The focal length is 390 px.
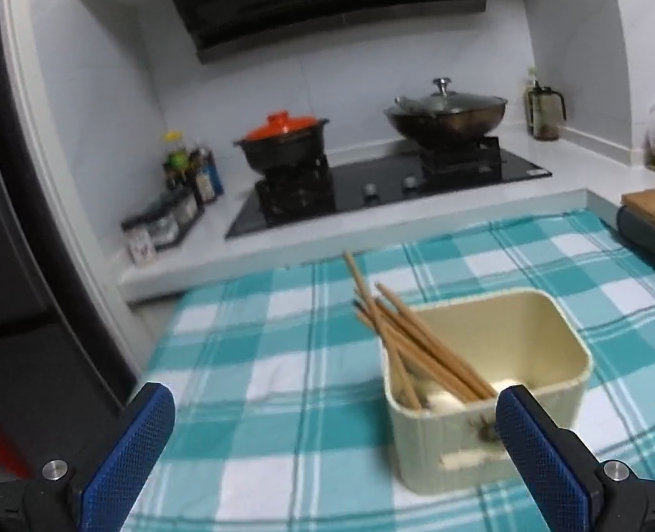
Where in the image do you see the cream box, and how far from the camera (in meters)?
[543, 364], 0.327 meters

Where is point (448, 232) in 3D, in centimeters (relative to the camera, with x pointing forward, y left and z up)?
(71.0, -23.1, 6.5)

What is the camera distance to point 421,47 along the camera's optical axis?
1051 millimetres

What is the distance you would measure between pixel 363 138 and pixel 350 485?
1.076m

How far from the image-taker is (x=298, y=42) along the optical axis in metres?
1.050

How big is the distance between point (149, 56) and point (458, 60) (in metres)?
1.007

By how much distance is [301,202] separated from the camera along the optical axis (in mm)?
905

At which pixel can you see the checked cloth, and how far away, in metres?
(274, 426), 0.412 metres

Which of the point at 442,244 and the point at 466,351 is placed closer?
the point at 466,351

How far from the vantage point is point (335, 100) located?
1.140m

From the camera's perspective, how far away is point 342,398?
16.92 inches

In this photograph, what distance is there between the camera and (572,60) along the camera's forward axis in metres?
0.827

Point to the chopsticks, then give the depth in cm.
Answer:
(418, 345), 32.9 cm

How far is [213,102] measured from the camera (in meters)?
1.130

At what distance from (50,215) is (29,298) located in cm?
25.8

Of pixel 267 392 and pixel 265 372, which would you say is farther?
pixel 265 372

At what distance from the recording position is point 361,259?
2.331 ft

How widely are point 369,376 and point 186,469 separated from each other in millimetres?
245

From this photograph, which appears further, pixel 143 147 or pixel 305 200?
pixel 143 147

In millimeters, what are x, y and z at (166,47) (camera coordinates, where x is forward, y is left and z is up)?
(1034, 523, 715)
